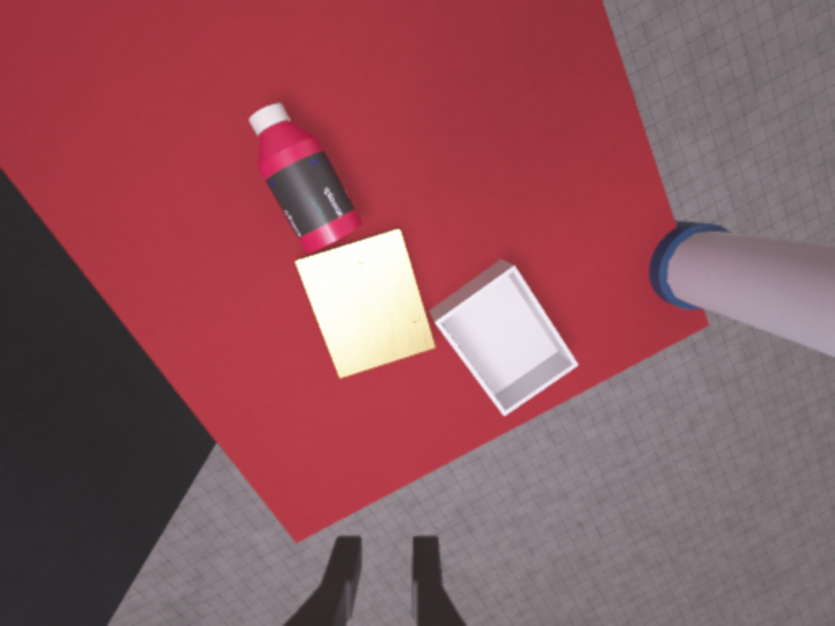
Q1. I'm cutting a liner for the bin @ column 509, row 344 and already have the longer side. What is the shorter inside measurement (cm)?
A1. 8 cm

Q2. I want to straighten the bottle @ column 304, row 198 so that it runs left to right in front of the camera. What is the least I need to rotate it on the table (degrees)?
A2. 64°

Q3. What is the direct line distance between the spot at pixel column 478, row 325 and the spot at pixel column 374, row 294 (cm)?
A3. 11 cm

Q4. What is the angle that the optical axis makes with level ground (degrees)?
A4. 73°

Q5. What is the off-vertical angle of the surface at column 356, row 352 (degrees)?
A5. 90°

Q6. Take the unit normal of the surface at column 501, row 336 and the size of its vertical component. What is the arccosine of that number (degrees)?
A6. 0°

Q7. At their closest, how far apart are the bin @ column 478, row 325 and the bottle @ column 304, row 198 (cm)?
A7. 11 cm

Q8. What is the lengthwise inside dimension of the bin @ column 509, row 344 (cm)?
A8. 12 cm

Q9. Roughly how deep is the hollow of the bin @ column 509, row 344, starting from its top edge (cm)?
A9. 4 cm

